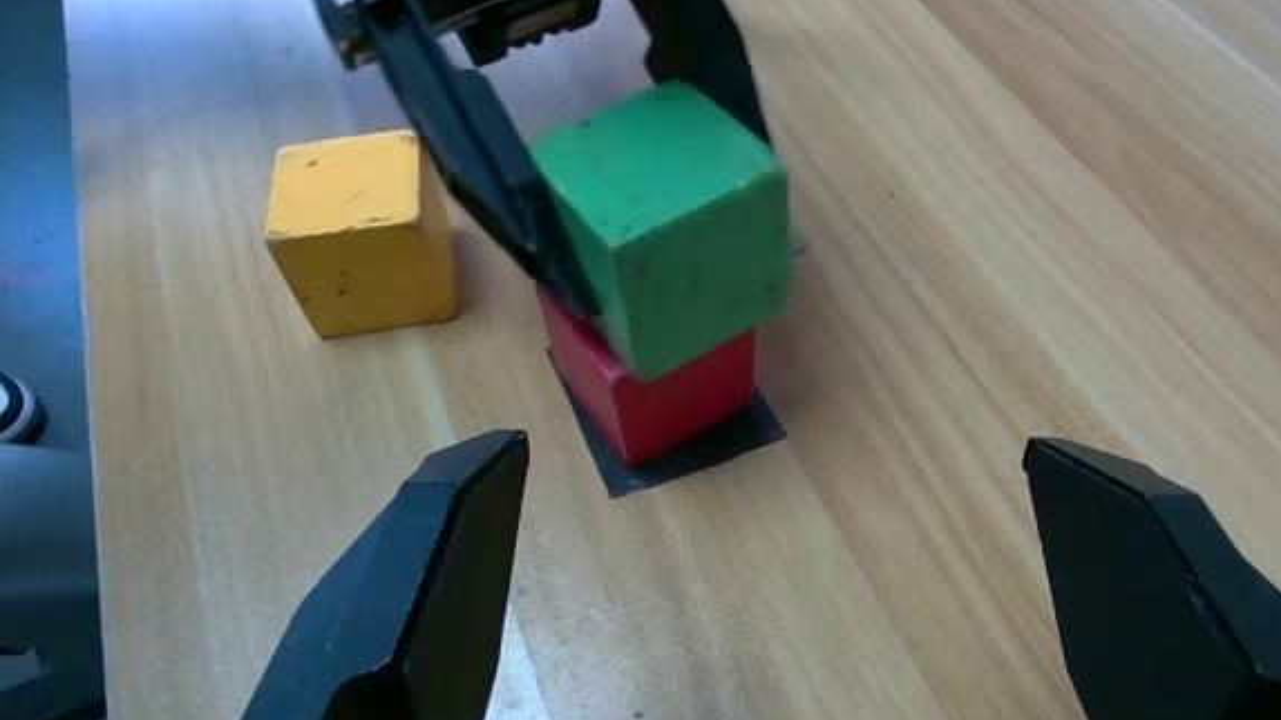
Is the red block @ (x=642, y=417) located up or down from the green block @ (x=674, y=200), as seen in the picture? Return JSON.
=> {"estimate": "down"}
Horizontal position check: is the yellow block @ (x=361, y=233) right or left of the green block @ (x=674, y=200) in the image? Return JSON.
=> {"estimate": "left"}
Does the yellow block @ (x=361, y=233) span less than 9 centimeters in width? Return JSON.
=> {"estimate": true}
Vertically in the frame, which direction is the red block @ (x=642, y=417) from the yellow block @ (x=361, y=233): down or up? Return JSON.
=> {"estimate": "down"}
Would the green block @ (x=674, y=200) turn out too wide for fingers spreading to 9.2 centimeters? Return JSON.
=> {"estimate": false}
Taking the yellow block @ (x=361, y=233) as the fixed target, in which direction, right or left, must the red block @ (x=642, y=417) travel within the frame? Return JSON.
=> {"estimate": "left"}
